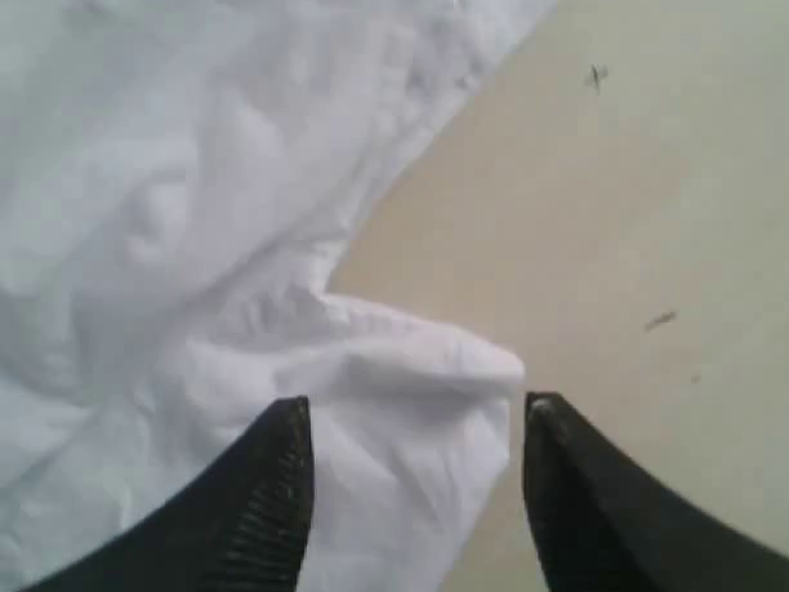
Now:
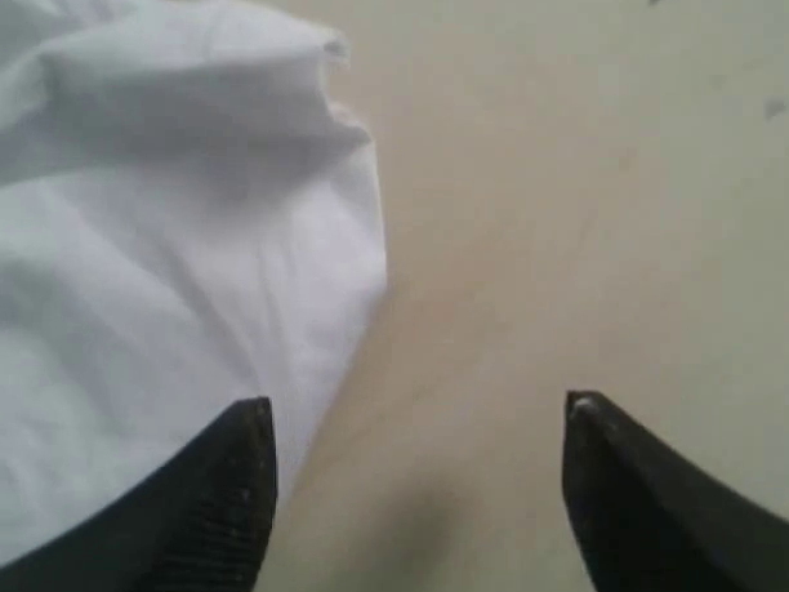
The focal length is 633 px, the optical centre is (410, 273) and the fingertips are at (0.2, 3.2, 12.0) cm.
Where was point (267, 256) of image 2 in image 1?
[448, 453]
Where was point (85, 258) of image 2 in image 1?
[340, 452]
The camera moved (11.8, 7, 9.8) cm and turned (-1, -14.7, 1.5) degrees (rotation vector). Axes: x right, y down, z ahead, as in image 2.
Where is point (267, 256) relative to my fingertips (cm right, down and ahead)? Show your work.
In image 1: (448, 453)
Lens distortion: small
Corrected for the turn = (448, 453) rotated by (1, 14.7, -1.5) degrees = (622, 447)
Shift in x = 622 - 267 = 355 px
Pixels from centre = 622 - 410 = 212 px
Depth = (focal length × move right - pixels from centre × move ahead) / shift = (633 × 11.8 - 212 × 9.8) / 355 = (7469.4 - 2077.6) / 355 = 5391.8 / 355 = 15.2 cm
Right of the camera = (x - centre x) × depth / focal length = (267 - 410) × 15.2 / 633 = -3.4 cm
Down from the camera = (y - centre y) × depth / focal length = (256 - 273) × 15.2 / 633 = -0.4 cm
From the fingertips = (right, down, depth) - fingertips = (-3.4, -0.4, 15.2) - (0.2, 3.2, 12.0) = (-3.6, -3.6, 3.2) cm
If I closed now, would that point be between the fingertips? no
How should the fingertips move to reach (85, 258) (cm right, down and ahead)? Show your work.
In image 1: (340, 452)
Lens distortion: small
Corrected for the turn = (340, 452) rotated by (1, 14.7, -1.5) degrees = (508, 441)
Shift in x = 508 - 85 = 423 px
Pixels from centre = 508 - 410 = 98 px
Depth = (focal length × move right - pixels from centre × move ahead) / shift = (633 × 11.8 - 98 × 9.8) / 423 = (7469.4 - 960.4) / 423 = 6509 / 423 = 15.4 cm
Right of the camera = (x - centre x) × depth / focal length = (85 - 410) × 15.4 / 633 = -7.9 cm
Down from the camera = (y - centre y) × depth / focal length = (258 - 273) × 15.4 / 633 = -0.4 cm
From the fingertips = (right, down, depth) - fingertips = (-7.9, -0.4, 15.4) - (0.2, 3.2, 12.0) = (-8.1, -3.6, 3.4) cm
If I closed now, would that point be between the fingertips? no
